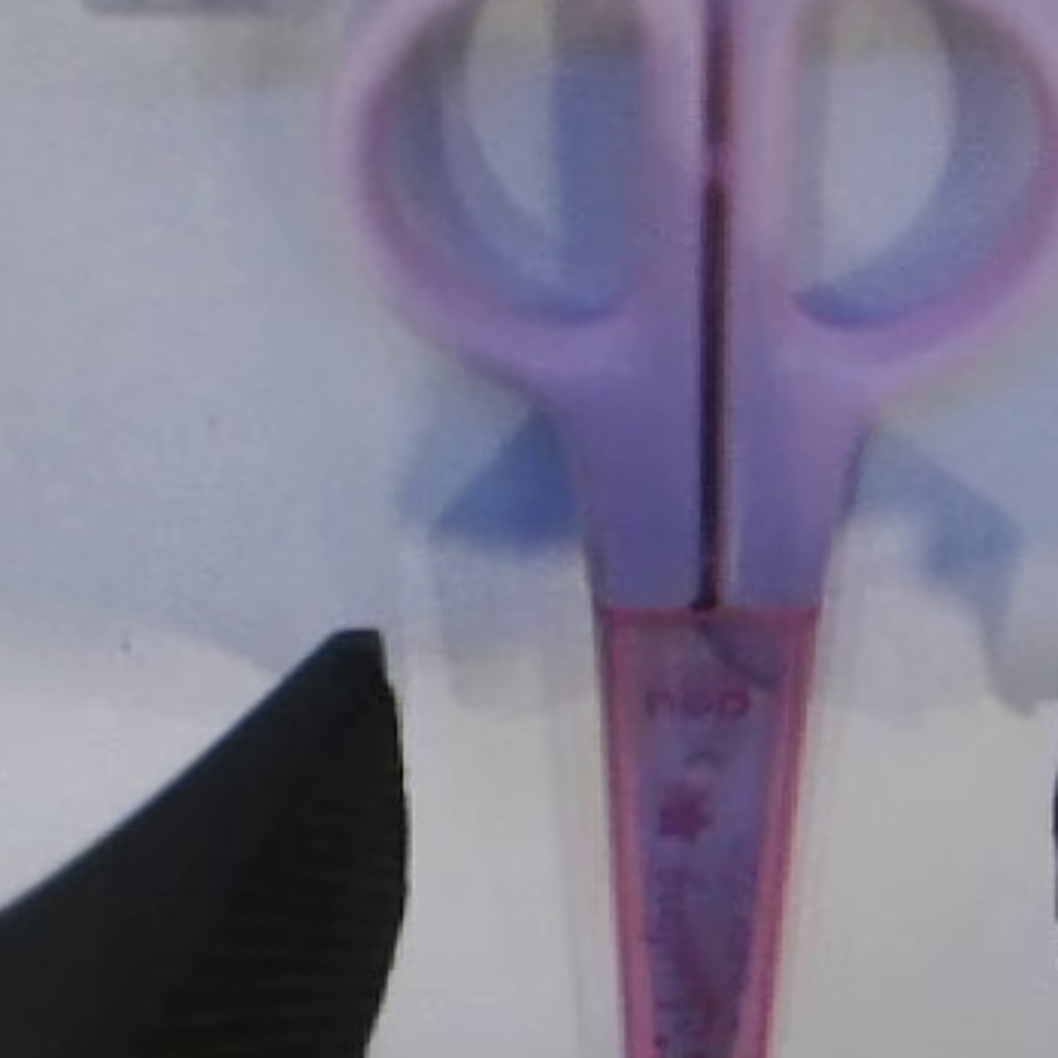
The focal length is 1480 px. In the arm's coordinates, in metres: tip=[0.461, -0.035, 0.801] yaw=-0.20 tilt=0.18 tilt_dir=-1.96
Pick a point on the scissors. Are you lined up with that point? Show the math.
Scissors: at (719, 471)
Where the gripper would land: (726, 654)
Offset right in the image ≈ 0.000 m
Offset up in the image ≈ 0.017 m
Image right, in the arm's axes = (cos(yaw), sin(yaw)) = (cos(-0.20), sin(-0.20)) = (0.980, -0.199)
Image up, in the arm's axes = (-sin(yaw), cos(yaw)) = (0.199, 0.980)
Move = offset right × image right + offset up × image up = 0.000 × (0.980, -0.199) + 0.017 × (0.199, 0.980) = (0.003, 0.017) m
Target = tip + move = (0.461, -0.035) + (0.003, 0.017) = (0.464, -0.018) m
Distance to move = √(0.003² + 0.017²) = 0.017 m
Lined up (within 0.02 m)? 0.017 < 0.02, so yes
